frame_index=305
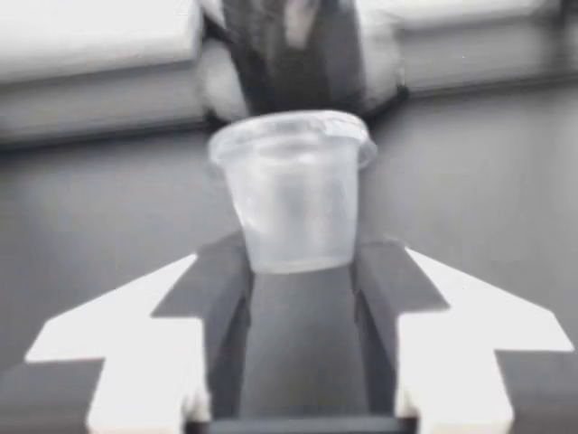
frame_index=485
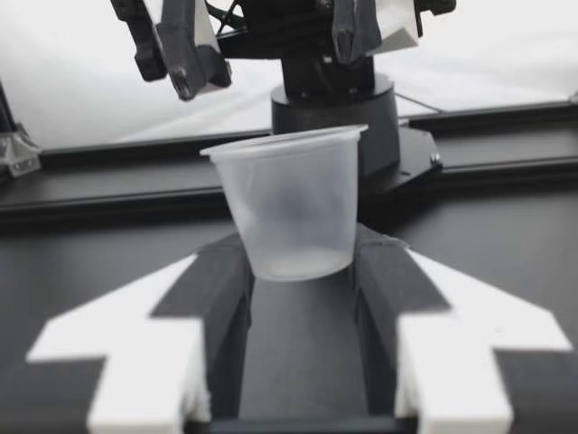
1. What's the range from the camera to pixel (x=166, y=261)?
about 19.1 in
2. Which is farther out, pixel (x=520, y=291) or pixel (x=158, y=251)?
pixel (x=158, y=251)
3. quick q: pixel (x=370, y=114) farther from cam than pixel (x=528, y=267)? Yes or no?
yes
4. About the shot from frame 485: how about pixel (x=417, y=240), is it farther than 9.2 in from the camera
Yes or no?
yes
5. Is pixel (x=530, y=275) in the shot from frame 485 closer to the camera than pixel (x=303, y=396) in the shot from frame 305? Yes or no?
no
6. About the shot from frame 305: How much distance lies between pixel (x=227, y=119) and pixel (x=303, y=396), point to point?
about 12.1 in
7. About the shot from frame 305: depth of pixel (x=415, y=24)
about 27.0 in
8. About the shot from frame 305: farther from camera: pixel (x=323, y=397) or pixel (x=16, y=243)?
pixel (x=16, y=243)
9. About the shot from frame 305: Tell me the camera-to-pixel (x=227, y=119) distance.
about 21.1 in
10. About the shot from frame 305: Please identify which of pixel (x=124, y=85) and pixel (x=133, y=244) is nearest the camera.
pixel (x=133, y=244)
